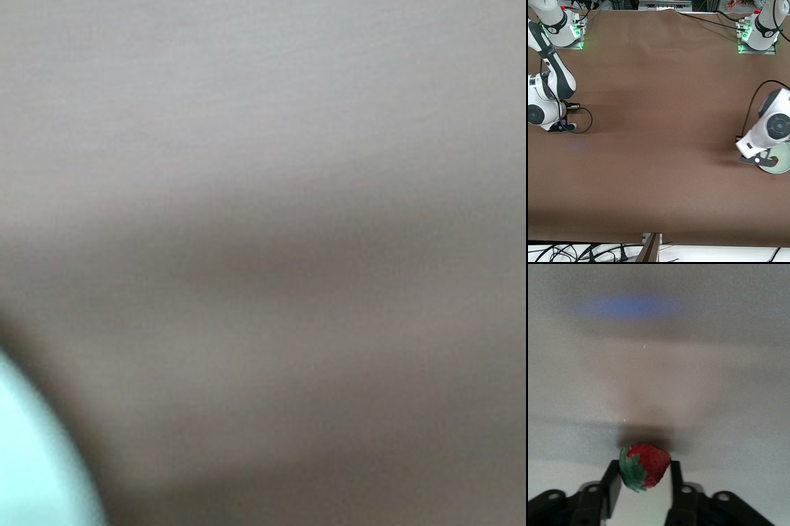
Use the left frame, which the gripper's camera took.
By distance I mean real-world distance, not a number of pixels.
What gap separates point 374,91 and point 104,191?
0.245ft

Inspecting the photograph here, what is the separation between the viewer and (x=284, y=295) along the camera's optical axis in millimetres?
236

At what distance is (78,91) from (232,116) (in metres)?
0.04

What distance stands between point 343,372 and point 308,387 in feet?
0.04

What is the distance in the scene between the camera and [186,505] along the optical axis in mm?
244

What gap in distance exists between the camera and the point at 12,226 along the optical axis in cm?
23.2

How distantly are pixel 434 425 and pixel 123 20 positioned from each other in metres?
0.14

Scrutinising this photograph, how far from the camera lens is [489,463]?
243 millimetres

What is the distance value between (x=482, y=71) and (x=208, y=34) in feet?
0.23

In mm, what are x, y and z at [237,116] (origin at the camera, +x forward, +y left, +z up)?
(229, 7, 38)

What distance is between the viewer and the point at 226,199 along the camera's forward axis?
0.23 metres

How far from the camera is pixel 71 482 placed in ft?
0.72

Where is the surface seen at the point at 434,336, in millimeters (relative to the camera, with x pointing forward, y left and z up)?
(238, -46, -21)

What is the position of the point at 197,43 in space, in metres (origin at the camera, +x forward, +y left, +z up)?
(0.227, 0.017, 0.056)

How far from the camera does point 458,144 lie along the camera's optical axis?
0.23 metres

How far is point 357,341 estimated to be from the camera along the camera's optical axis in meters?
0.24

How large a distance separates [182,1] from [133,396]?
0.349ft

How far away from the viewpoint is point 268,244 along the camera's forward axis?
0.23 meters
